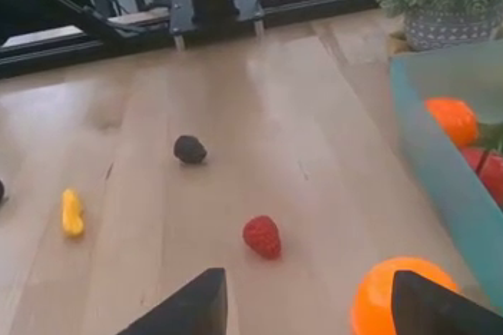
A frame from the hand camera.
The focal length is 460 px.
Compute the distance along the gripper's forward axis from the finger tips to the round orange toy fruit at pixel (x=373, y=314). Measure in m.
Along where the gripper points, the separation between its tips and the round orange toy fruit at pixel (x=373, y=314) is 0.099 meters.

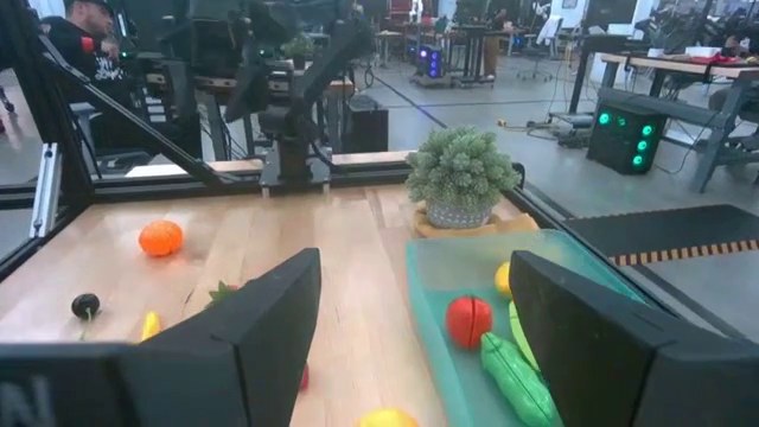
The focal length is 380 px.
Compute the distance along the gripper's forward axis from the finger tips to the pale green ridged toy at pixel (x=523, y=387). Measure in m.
Along where the gripper points, the separation between its tips and the pale green ridged toy at pixel (x=523, y=387) is 0.133 meters.

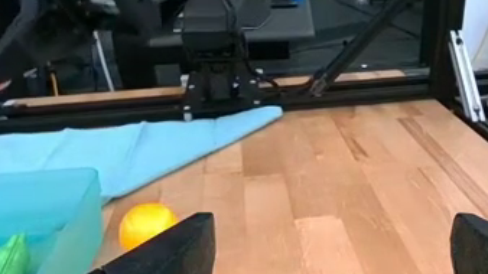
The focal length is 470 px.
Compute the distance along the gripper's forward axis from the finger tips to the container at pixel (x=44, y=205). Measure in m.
Along where the gripper points, the separation between its tips and the container at pixel (x=44, y=205) is 0.309 meters.

